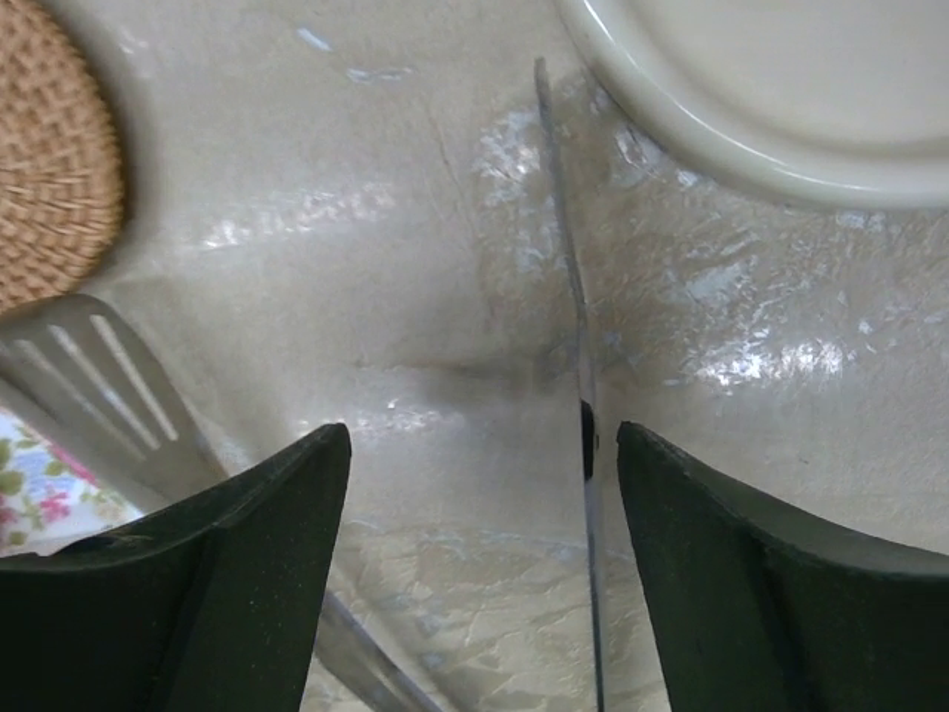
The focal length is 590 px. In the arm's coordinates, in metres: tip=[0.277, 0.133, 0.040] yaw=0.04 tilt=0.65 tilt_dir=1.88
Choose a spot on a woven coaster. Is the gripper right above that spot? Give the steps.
Woven coaster: pixel (61, 163)
Going straight down, the gripper lands at: (498, 404)
Error right in the picture ≈ -0.118 m
Error up in the picture ≈ 0.069 m
Picture right, in the arm's axes = (cos(yaw), sin(yaw)) = (cos(0.04), sin(0.04)) = (0.999, 0.040)
Picture up, in the arm's axes = (-sin(yaw), cos(yaw)) = (-0.040, 0.999)
Move = error right * picture right + error up * picture up = -0.118 * (0.999, 0.040) + 0.069 * (-0.040, 0.999) = (-0.121, 0.064) m
Target = tip + move = (0.277, 0.133) + (-0.121, 0.064) = (0.156, 0.197) m
Length of the move = sqrt((-0.121)^2 + 0.064^2) = 0.137 m
Lined up (within 0.02 m)? 0.137 >= 0.02, so no
